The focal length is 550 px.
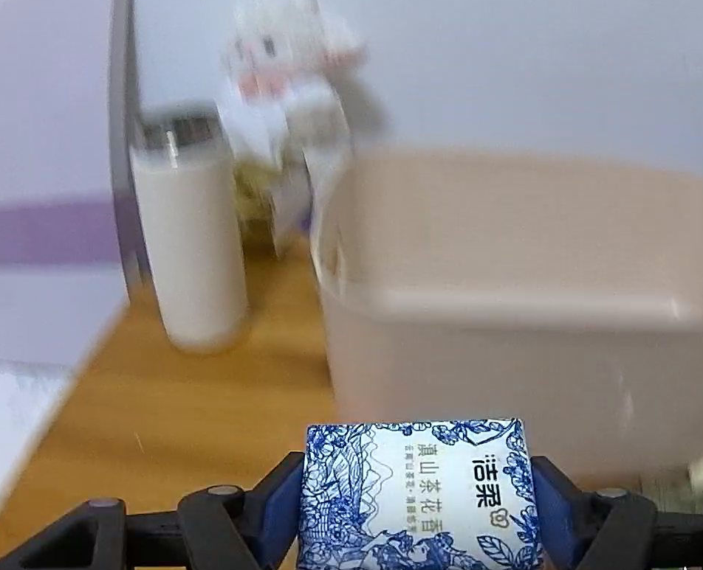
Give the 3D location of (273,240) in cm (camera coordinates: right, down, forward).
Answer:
(-7.0, -4.0, 48.9)

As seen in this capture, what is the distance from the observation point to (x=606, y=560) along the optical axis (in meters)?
0.068

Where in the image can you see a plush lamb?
[286,54]

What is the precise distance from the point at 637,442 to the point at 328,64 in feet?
1.554

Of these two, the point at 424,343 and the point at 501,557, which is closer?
the point at 501,557

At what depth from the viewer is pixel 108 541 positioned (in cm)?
7.9

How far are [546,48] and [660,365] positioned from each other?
51.5cm

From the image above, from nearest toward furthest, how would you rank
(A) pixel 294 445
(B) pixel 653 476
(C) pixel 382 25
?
(B) pixel 653 476 < (A) pixel 294 445 < (C) pixel 382 25

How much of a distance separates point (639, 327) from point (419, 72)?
51.6cm

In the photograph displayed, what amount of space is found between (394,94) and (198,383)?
445 mm

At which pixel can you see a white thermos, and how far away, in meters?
(190, 235), 0.337 meters

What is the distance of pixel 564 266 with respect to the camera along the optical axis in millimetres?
401

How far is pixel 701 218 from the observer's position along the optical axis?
361 millimetres

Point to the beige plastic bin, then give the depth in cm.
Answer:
[566,326], 19.3 cm

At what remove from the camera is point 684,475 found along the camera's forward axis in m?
0.244

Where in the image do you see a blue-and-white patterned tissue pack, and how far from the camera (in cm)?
(420, 501), 12.6 cm

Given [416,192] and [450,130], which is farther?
[450,130]

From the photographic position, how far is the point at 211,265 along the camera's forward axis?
35.4cm

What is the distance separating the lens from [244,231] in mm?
485

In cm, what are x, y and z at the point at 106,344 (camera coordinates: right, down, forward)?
(-18.6, 4.1, 38.6)

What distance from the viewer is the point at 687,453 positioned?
0.778ft
